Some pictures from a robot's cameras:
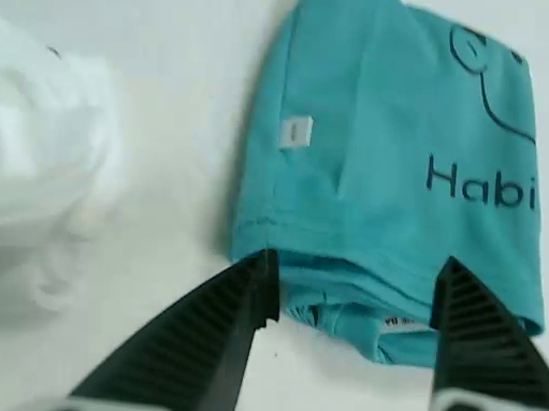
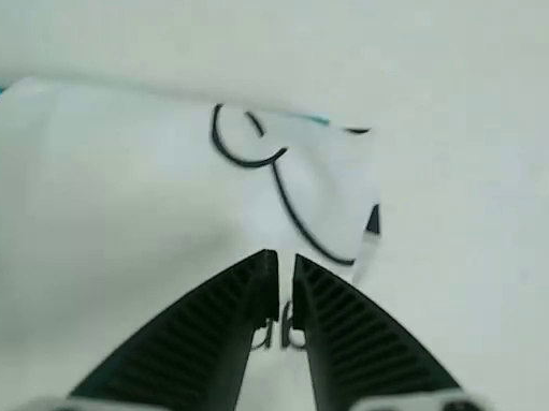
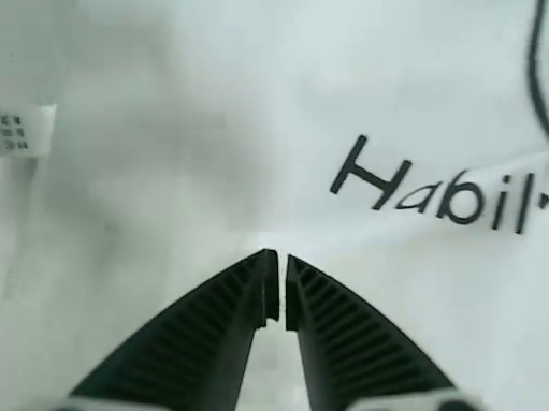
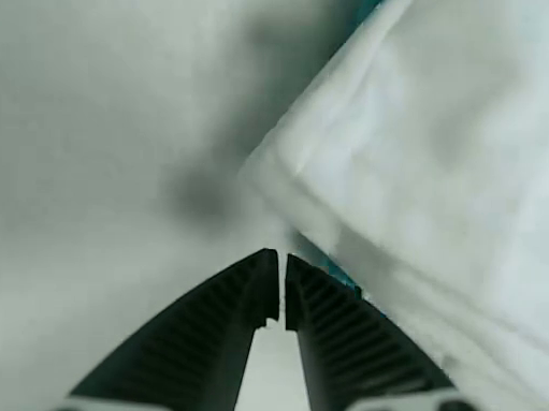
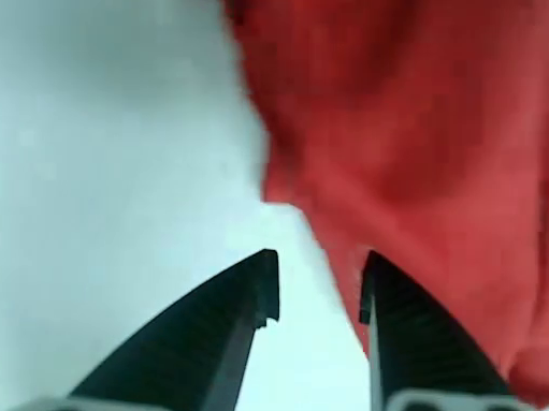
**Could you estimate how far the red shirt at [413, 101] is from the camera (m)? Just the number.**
0.148

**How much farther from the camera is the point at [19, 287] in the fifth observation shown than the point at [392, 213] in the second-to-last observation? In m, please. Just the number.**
0.044

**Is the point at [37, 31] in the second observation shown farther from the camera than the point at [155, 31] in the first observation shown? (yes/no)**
No

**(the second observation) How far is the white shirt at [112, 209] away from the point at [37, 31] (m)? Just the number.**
0.071

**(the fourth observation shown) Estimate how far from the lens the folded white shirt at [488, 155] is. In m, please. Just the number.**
0.153

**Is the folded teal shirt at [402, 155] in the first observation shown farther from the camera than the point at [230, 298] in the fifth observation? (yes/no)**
Yes

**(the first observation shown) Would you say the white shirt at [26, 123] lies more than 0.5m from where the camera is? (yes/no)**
No

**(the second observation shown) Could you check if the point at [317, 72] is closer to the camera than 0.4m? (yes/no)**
Yes

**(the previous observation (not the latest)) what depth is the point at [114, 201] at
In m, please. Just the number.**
0.137

